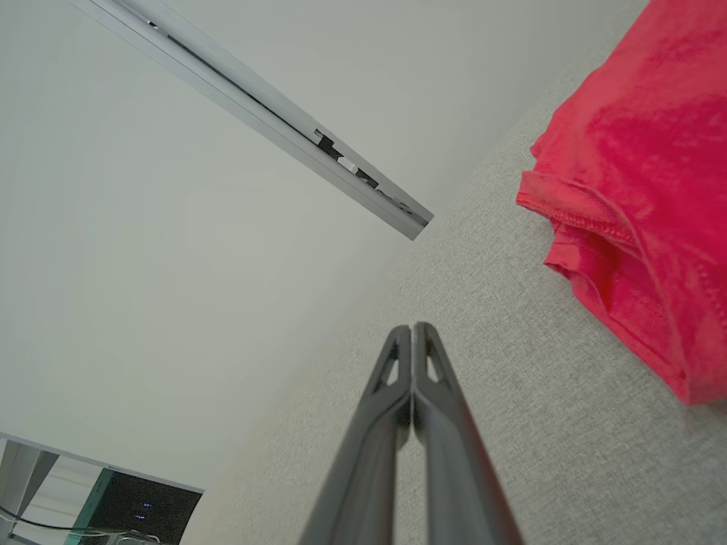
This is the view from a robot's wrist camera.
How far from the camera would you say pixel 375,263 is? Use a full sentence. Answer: Pixel 375,263 is at a depth of 75.0cm.
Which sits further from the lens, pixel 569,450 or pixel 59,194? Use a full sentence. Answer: Checking pixel 59,194 against pixel 569,450, the farther from the camera turns out to be pixel 59,194.
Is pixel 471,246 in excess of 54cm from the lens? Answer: Nope
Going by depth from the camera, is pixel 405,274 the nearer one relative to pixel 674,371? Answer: Nope
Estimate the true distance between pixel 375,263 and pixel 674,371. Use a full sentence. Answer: Between pixel 375,263 and pixel 674,371, the distance is 63.7cm.
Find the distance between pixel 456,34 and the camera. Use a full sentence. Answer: Relative to the camera, pixel 456,34 sits at a depth of 58.1cm.
